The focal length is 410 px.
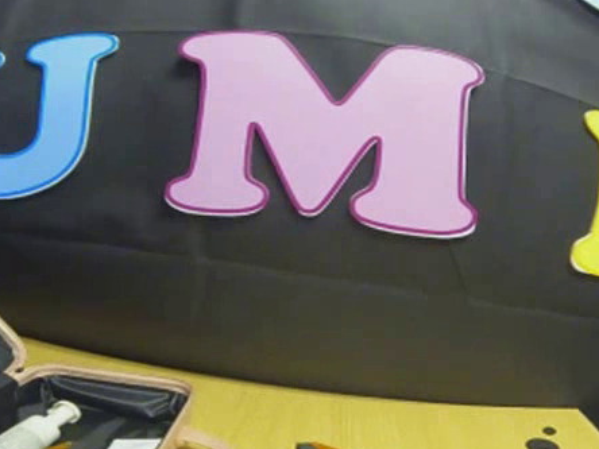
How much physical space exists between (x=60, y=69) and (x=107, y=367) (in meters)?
0.52

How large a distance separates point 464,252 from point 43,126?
592mm

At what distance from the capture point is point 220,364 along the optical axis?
55.8 cm

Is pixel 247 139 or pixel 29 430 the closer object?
pixel 29 430

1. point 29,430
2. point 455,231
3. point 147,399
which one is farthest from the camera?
point 455,231

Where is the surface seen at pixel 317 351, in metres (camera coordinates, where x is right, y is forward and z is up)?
(0.030, 0.553, -0.199)

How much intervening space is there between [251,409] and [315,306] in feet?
0.60

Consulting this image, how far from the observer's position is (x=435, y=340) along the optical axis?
552 mm

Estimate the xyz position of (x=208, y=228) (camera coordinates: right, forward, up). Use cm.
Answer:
(-11.3, 50.3, -0.5)

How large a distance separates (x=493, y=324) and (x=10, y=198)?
737mm

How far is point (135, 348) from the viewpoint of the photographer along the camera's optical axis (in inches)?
21.56

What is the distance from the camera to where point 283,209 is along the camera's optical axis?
502 mm

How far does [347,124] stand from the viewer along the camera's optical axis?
48.3cm

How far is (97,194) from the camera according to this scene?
1.593 ft

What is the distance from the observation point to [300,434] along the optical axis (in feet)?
1.51

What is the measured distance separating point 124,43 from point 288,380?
1.934ft

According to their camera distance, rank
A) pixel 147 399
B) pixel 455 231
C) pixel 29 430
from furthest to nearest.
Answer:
pixel 455 231 > pixel 147 399 > pixel 29 430

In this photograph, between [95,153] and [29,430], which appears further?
[95,153]

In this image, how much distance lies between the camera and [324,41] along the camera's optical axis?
46.5 centimetres

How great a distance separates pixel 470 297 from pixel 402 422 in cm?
22.6

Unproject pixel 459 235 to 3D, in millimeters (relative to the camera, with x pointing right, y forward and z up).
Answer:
(218, 515, -3)

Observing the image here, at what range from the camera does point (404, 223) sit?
1.672 ft

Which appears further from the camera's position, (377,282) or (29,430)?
(377,282)
